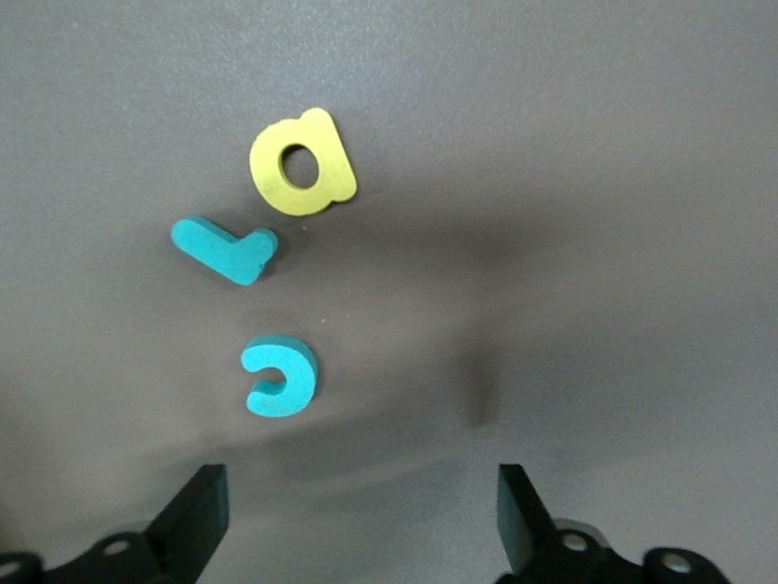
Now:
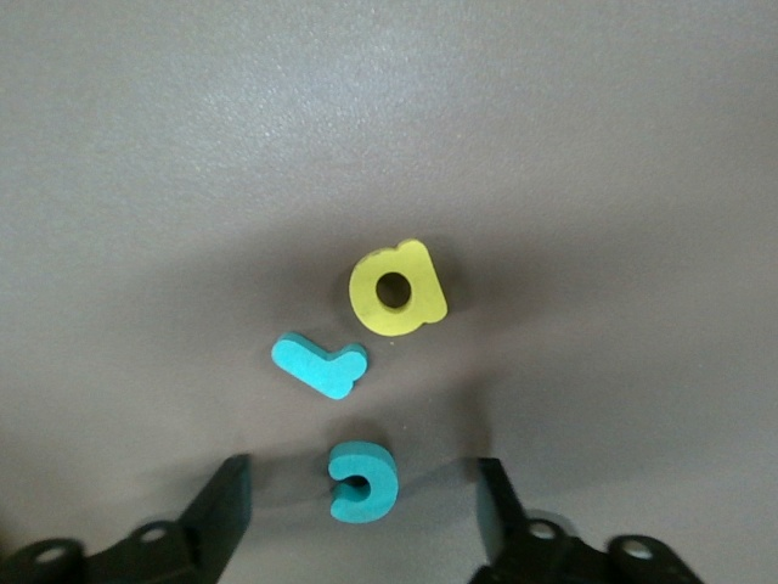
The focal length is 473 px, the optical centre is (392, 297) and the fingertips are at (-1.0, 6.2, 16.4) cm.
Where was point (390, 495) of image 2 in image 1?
[307, 388]
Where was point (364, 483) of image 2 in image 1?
[280, 377]
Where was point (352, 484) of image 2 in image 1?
[271, 380]
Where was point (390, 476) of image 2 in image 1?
[306, 368]
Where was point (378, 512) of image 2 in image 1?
[295, 405]
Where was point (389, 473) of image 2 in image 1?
[305, 365]
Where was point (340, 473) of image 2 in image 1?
[255, 365]
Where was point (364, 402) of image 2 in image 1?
[279, 292]
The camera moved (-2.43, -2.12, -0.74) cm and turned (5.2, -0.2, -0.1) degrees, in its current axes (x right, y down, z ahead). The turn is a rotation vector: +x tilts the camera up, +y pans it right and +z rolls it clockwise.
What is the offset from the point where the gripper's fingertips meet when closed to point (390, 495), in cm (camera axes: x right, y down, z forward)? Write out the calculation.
Match in image 1: (307, 388)
Lens distortion: small
Without the rotation = (307, 388) rotated by (-5.2, 0.2, 0.1) degrees = (307, 433)
Parallax in x = 307 - 390 = -83 px
Pixels from centre = 307 - 392 = -85 px
Depth = (focal length * move right - pixels from centre * move ahead) / parallax = (473 * (-2.43) - (-85) * (-0.74)) / (-83) = (-1149.39 - 62.9) / (-83) = -1212.29 / (-83) = 14.6 cm
Right of the camera = (x - centre x) * depth / focal length = (390 - 392) * 14.6 / 473 = -0.1 cm
Down from the camera = (y - centre y) * depth / focal length = (495 - 297) * 14.6 / 473 = 6.1 cm
From the fingertips = (right, down, depth) - fingertips = (-0.1, 6.1, 14.6) - (-1.0, 6.2, 16.4) = (0.9, -0.1, -1.8) cm
Is that point where the fingertips would close? yes
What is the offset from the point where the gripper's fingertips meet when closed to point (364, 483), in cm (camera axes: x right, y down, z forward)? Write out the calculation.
Match in image 1: (280, 377)
Lens distortion: small
Without the rotation = (280, 377) rotated by (-5.2, 0.2, 0.1) degrees = (279, 422)
Parallax in x = 279 - 364 = -85 px
Pixels from centre = 279 - 392 = -113 px
Depth = (focal length * move right - pixels from centre * move ahead) / parallax = (473 * (-2.43) - (-113) * (-0.74)) / (-85) = (-1149.39 - 83.62) / (-85) = -1233.01 / (-85) = 14.5 cm
Right of the camera = (x - centre x) * depth / focal length = (364 - 392) * 14.5 / 473 = -0.9 cm
Down from the camera = (y - centre y) * depth / focal length = (483 - 297) * 14.5 / 473 = 5.7 cm
From the fingertips = (right, down, depth) - fingertips = (-0.9, 5.7, 14.5) - (-1.0, 6.2, 16.4) = (0.1, -0.5, -1.9) cm
Is that point where the fingertips would close? yes
